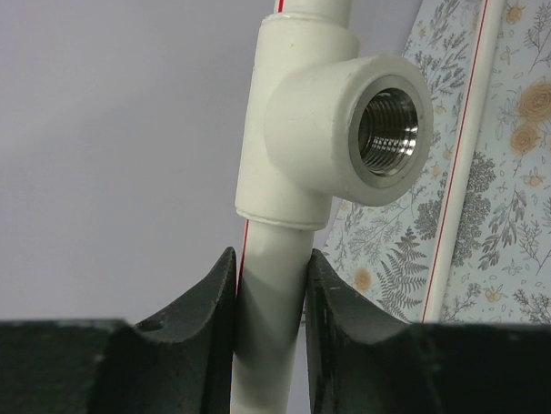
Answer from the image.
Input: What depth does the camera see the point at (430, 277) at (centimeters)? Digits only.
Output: 50.2
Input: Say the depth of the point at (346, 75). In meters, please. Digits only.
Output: 0.092
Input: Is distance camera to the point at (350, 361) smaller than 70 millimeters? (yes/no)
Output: yes
